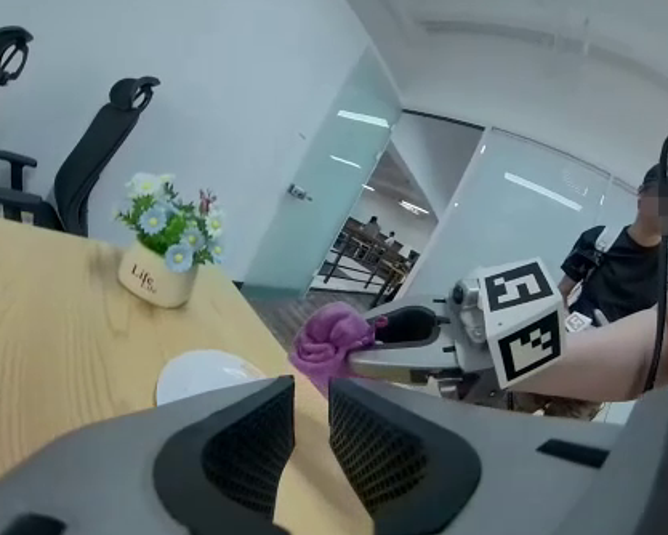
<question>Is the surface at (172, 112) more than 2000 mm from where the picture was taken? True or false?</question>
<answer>False.</answer>
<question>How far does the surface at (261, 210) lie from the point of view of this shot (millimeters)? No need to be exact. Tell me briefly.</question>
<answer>Around 1755 mm.</answer>
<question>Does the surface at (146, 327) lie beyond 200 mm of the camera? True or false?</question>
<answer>True.</answer>
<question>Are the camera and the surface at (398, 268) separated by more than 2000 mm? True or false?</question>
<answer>True.</answer>
